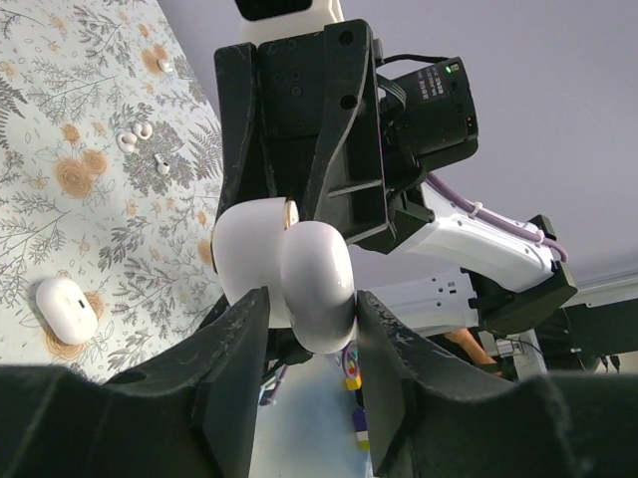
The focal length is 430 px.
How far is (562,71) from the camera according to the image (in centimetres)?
67.3

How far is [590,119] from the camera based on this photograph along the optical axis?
0.694 m

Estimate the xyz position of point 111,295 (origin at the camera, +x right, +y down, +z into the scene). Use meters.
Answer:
(-0.225, 0.061, 0.459)

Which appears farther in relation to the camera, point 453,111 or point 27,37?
point 27,37

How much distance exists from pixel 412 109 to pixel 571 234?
65.1cm

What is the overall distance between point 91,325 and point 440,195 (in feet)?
1.146

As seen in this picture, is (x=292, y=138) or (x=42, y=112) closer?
(x=292, y=138)

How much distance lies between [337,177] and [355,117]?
2.9 centimetres

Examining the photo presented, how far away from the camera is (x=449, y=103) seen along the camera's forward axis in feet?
0.909

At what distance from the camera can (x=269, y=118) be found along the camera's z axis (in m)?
0.227

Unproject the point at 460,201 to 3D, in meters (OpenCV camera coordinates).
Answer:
(0.132, -0.035, 0.402)

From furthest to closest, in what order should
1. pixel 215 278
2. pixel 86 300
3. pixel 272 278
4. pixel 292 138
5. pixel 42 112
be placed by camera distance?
pixel 215 278
pixel 42 112
pixel 86 300
pixel 292 138
pixel 272 278

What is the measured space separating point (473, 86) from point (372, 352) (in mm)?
706

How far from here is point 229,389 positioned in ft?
0.274

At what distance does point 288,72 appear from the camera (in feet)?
0.727

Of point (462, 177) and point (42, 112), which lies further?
point (462, 177)

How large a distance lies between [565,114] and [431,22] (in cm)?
26.5

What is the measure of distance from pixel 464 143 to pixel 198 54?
621 millimetres

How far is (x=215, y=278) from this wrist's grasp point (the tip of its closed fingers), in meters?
0.513

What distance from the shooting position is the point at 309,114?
0.730 ft

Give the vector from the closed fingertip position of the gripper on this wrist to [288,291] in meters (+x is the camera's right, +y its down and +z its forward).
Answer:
(-0.006, -0.004, -0.015)

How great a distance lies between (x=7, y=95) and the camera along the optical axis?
419 millimetres

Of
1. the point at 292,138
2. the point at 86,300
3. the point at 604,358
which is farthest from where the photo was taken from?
the point at 604,358

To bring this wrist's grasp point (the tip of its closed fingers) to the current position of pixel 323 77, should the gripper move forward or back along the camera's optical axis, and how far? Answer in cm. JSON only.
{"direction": "forward", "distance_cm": 6.9}

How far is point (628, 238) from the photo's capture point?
0.769 meters

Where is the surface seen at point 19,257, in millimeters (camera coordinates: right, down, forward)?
(-270, 17, 381)

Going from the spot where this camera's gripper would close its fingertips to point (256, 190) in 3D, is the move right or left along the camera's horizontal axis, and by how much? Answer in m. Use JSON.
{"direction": "left", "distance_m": 0.026}
